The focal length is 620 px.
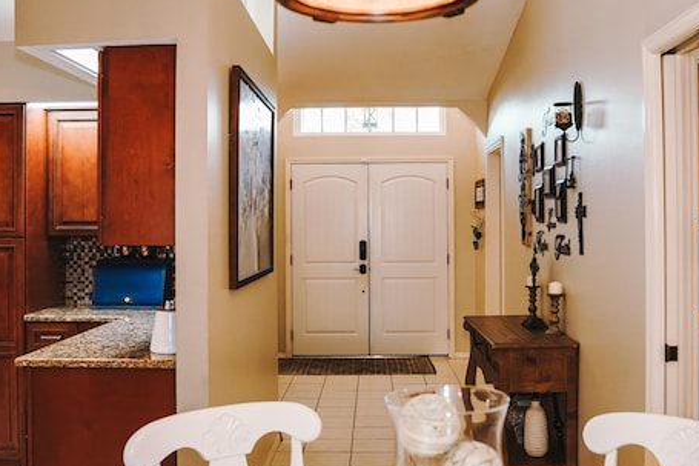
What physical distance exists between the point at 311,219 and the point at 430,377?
2.01m

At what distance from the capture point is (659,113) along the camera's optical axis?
7.58ft

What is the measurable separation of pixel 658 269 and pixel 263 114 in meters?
2.07

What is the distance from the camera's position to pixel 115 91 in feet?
7.95

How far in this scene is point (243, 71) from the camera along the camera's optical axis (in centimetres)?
282

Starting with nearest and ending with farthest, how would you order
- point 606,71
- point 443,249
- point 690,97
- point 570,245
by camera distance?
point 690,97 < point 606,71 < point 570,245 < point 443,249

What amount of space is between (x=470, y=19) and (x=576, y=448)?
2900mm

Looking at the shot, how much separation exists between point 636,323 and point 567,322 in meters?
0.93

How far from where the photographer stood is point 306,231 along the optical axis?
253 inches

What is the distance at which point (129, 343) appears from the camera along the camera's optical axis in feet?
8.82

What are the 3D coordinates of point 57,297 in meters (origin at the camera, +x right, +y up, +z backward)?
(-1.82, -0.40, -3.90)

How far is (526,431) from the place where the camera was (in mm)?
3334

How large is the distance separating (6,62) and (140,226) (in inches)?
74.8

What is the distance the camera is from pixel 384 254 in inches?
253

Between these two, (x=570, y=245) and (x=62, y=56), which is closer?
(x=62, y=56)

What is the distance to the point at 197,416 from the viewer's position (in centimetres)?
167

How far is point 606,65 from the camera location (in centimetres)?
274

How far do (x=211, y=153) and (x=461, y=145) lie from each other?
4.40 meters

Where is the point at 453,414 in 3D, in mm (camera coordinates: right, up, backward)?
(173, -299, -1031)

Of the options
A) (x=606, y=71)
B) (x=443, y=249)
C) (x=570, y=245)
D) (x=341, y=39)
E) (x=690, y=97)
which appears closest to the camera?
(x=690, y=97)

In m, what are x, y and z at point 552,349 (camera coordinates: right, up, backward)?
(1.04, -0.60, -3.18)

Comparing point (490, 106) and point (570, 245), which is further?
point (490, 106)

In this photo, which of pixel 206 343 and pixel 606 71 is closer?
pixel 206 343
